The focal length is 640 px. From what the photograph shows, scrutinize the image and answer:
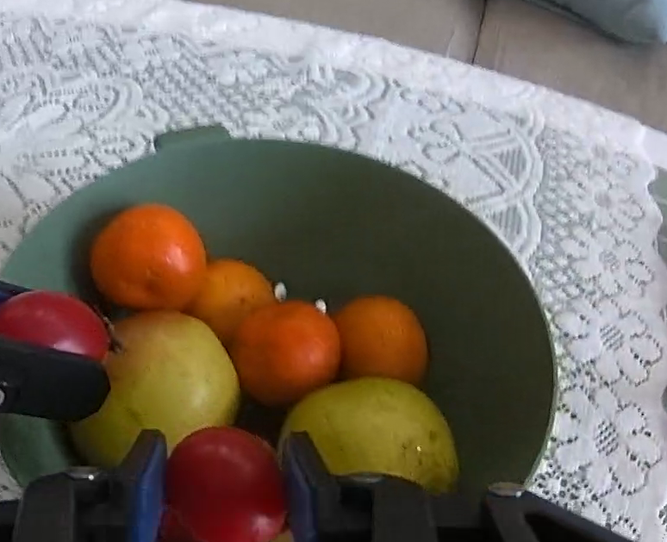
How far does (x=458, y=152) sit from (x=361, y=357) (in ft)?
0.757

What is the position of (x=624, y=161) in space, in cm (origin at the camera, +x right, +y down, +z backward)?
(23.2, -8.6, -46.9)

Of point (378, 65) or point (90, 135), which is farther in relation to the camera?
point (378, 65)

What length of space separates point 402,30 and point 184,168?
1.350 feet

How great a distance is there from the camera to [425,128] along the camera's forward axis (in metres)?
0.455

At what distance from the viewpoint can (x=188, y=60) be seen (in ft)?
1.598

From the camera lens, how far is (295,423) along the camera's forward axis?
0.737ft

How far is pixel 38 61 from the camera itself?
0.470 meters

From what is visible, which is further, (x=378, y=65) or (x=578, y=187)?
(x=378, y=65)

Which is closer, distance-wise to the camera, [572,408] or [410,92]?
[572,408]

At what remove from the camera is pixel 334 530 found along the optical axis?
97 mm

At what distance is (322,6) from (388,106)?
0.200 meters

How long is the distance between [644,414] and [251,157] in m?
0.234

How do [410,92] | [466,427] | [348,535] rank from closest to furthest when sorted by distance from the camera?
[348,535] → [466,427] → [410,92]

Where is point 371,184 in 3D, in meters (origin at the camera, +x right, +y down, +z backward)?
(0.017, -0.037, -0.278)

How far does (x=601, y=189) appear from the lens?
0.436 meters

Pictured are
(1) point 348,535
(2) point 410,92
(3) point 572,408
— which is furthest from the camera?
(2) point 410,92

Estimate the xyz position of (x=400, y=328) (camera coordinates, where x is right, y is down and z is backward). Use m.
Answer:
(0.027, 0.023, -0.259)

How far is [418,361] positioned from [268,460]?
0.131 meters

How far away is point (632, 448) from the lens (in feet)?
0.940

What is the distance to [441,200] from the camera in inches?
10.45

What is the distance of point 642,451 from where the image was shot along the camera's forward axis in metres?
0.286

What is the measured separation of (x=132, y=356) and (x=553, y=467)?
192 mm
